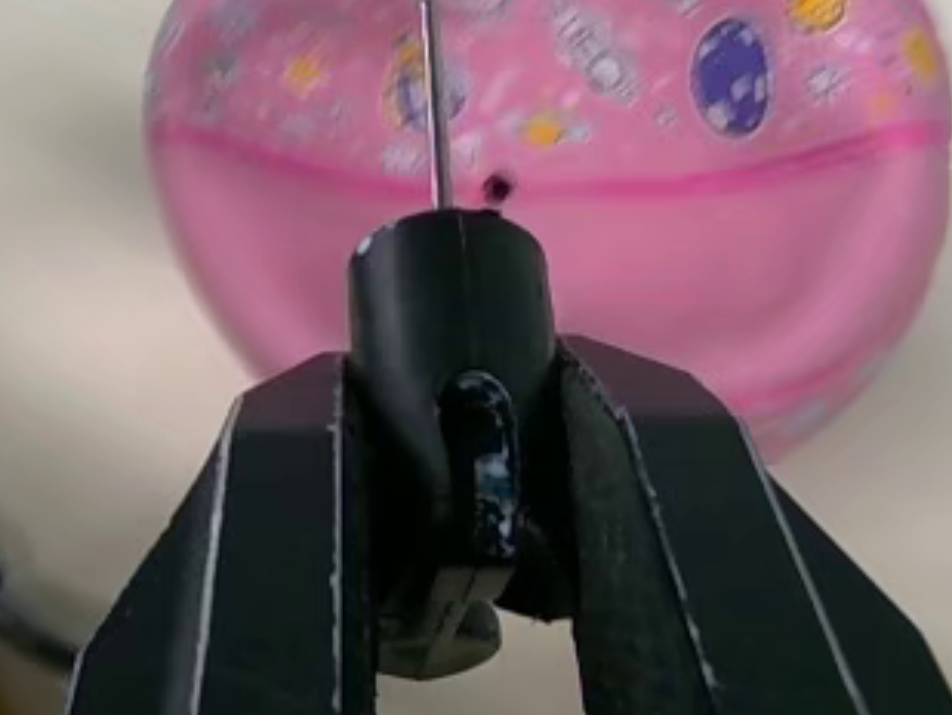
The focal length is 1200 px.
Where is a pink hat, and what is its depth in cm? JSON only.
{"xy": [697, 87], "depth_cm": 23.2}
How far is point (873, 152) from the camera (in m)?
0.209
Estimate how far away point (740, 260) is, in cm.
22.2
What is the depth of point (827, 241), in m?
0.212
